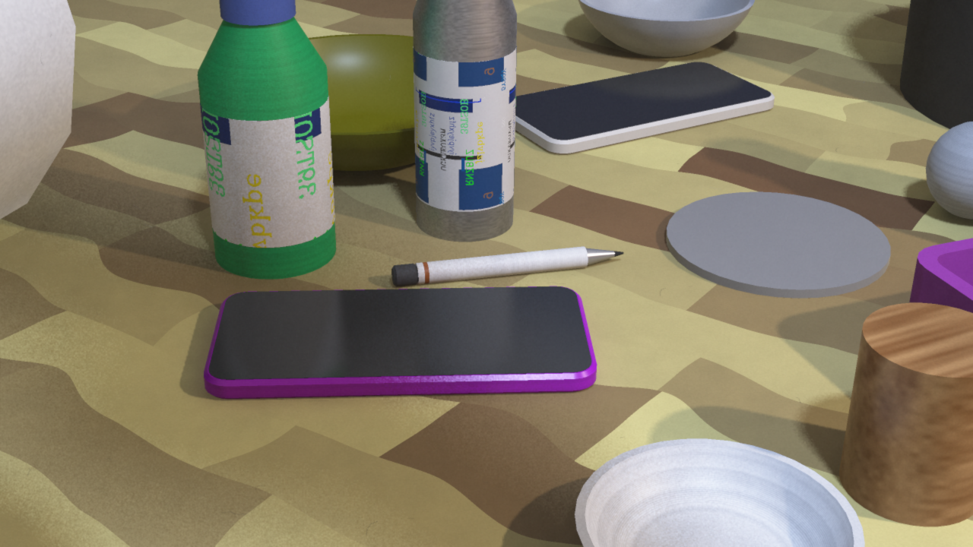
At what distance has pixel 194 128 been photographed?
711mm

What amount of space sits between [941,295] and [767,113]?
280 millimetres

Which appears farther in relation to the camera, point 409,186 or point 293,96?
point 409,186

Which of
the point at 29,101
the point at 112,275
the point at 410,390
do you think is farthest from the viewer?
the point at 112,275

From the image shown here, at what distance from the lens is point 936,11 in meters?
0.711

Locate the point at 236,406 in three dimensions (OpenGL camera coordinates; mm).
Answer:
(-90, -48, -475)

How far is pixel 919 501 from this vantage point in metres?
0.414

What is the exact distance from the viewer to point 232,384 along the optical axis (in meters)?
0.475

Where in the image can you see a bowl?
(666, 32)

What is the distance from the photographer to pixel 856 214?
24.09 inches

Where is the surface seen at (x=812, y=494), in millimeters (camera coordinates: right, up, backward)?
(101, -68, -409)

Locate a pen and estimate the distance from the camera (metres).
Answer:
[498, 265], 0.558 metres

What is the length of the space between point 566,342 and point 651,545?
0.376 feet

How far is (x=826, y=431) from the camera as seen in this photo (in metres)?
0.464

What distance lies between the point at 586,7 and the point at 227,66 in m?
0.341

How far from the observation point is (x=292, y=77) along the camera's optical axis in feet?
1.725

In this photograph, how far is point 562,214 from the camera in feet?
2.031

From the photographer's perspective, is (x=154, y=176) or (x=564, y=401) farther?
(x=154, y=176)

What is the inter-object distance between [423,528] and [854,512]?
131 millimetres
